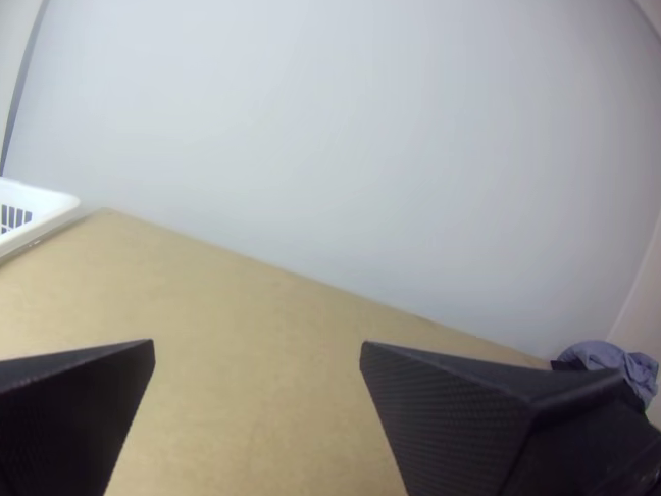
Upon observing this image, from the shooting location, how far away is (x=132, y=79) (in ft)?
1.796

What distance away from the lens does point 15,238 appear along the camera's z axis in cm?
26.2

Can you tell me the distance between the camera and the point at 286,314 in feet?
1.353

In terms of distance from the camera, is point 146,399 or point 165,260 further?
point 165,260

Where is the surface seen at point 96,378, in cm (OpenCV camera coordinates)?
(-5.0, 2.9, 6.1)

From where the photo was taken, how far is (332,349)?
384 millimetres

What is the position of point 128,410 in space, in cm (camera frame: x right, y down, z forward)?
(-5.2, 4.4, 7.6)

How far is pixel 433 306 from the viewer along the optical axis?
2.487ft

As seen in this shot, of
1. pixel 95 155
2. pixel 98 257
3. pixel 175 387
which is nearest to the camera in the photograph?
pixel 175 387

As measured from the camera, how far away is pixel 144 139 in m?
0.585

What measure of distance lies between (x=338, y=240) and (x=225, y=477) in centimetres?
53.7

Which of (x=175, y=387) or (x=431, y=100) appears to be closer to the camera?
(x=175, y=387)

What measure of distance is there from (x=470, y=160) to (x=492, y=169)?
0.058 meters

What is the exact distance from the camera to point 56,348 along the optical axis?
19.6 cm

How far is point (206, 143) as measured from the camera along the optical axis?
1.983ft

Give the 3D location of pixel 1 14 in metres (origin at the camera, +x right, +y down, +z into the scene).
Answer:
(-0.747, -0.606, 0.420)

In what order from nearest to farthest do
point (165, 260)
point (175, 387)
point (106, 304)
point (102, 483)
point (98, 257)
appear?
point (102, 483)
point (175, 387)
point (106, 304)
point (98, 257)
point (165, 260)

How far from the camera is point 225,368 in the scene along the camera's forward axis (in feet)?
0.913

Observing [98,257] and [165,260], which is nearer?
[98,257]

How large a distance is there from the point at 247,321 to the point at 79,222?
0.273 m

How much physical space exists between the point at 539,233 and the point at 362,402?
662 mm

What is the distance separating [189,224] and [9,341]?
0.485m

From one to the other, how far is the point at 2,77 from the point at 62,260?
65.1 cm
